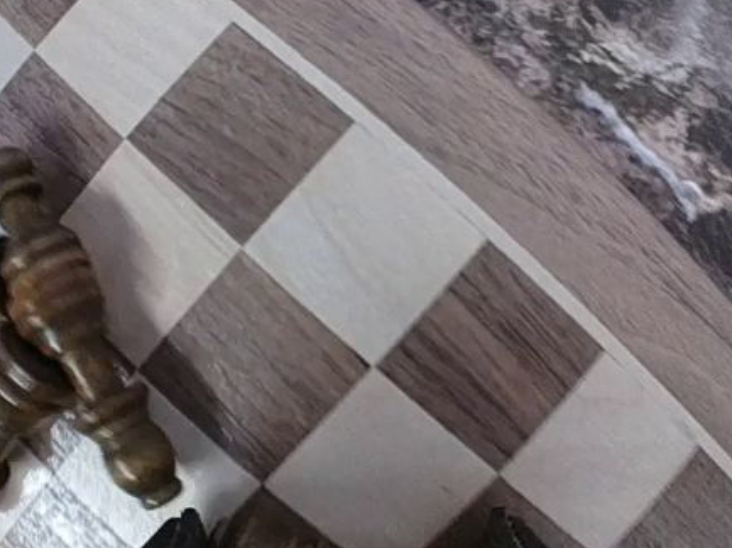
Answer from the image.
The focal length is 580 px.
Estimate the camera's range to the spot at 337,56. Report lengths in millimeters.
Maybe 100 mm.
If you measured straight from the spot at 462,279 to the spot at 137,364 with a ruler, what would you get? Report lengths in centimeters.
Looks like 6 cm.
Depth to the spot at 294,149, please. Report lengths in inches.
I'd say 4 in.
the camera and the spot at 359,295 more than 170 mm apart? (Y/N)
N
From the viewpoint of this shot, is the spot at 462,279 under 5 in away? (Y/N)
Y
